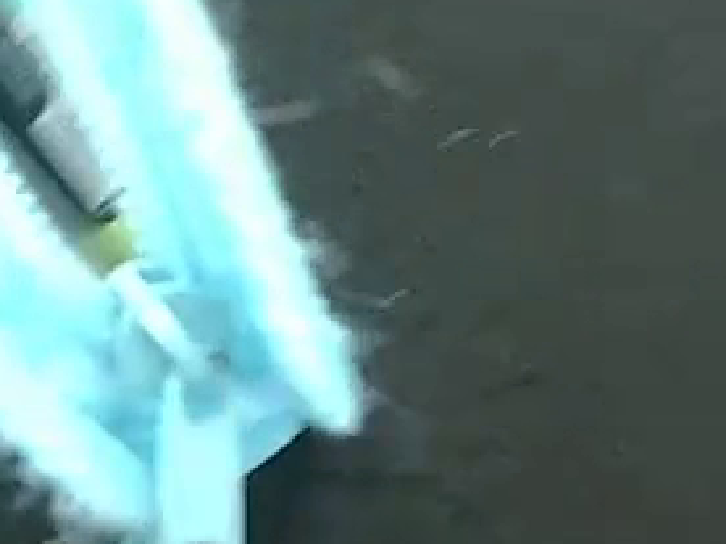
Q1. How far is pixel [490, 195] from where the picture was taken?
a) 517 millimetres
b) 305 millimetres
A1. b

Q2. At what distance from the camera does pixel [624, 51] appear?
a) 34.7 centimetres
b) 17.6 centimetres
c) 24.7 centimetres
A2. a

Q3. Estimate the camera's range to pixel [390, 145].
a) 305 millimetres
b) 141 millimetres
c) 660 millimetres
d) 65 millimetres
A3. a

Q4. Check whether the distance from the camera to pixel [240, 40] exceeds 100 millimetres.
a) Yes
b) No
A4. a

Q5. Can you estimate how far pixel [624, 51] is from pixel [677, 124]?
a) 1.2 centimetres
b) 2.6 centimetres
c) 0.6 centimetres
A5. b

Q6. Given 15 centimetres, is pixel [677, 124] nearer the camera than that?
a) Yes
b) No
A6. b

